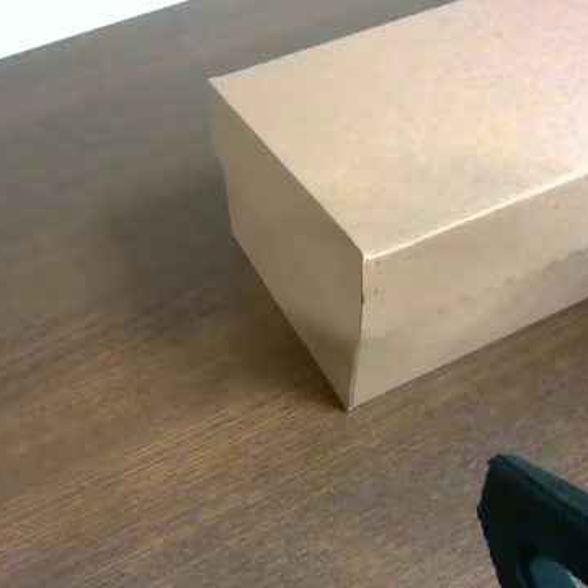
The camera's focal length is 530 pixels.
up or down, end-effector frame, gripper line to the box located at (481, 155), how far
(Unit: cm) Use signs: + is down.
-3.5
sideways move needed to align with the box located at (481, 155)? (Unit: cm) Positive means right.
8.9
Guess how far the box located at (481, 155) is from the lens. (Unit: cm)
18.5
